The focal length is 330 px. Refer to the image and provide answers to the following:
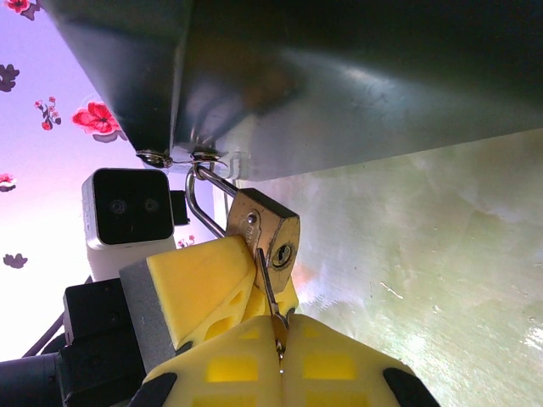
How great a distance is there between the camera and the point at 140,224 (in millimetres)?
181

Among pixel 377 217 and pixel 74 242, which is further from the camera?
pixel 74 242

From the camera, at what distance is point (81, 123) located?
27.51 inches

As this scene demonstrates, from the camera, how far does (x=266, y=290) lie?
0.355 feet

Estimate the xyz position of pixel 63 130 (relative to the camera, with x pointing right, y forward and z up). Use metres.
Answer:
(-0.444, 0.689, 0.156)

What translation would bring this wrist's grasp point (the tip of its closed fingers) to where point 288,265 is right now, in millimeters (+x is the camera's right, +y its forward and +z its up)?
(3, 21, 15)

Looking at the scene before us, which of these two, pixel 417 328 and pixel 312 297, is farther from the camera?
pixel 312 297

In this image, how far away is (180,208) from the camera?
7.98 inches

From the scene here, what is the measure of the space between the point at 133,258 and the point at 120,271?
38 millimetres

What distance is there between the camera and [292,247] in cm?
11.0

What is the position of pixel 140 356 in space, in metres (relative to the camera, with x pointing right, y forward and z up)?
(-0.059, 0.145, -0.067)

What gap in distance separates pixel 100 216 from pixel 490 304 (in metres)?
0.173

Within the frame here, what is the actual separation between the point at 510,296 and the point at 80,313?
0.164 metres

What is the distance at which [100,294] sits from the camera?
15.0cm

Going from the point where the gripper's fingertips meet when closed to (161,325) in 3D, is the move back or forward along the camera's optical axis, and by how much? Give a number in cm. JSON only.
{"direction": "forward", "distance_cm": 2.0}

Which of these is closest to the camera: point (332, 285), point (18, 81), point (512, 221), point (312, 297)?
point (512, 221)

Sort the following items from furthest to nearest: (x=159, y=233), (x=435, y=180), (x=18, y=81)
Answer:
1. (x=18, y=81)
2. (x=159, y=233)
3. (x=435, y=180)

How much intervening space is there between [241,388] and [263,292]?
5.6 centimetres

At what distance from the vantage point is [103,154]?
71.5 cm

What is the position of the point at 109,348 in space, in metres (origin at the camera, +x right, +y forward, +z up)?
(-0.071, 0.142, -0.063)

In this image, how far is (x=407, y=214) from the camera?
143 millimetres

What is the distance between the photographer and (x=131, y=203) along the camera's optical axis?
0.180m

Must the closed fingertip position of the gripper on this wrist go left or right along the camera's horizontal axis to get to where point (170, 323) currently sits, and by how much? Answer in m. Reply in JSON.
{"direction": "left", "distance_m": 0.036}

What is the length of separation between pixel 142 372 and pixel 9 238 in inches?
28.16

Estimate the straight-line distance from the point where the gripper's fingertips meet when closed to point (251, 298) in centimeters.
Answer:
3.2
